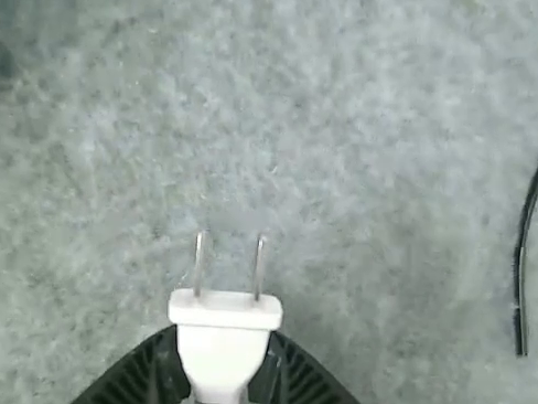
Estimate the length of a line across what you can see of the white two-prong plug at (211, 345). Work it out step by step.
Physical size ≈ 2.1 cm
Edges: (178, 352), (269, 333)
Size in pixels = √((269 - 178)² + (352 - 333)²) = 93 px
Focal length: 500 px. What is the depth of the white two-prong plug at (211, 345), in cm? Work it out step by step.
Distance from the camera = focal length × physical size / size in pixels = 500 × 2.1 / 93 = 11.3 cm
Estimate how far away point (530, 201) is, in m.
0.191
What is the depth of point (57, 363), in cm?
15.2
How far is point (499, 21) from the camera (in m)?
0.189
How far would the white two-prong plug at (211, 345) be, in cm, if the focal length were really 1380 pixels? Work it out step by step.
Distance from the camera = focal length × physical size / size in pixels = 1380 × 2.1 / 93 = 31.2 cm
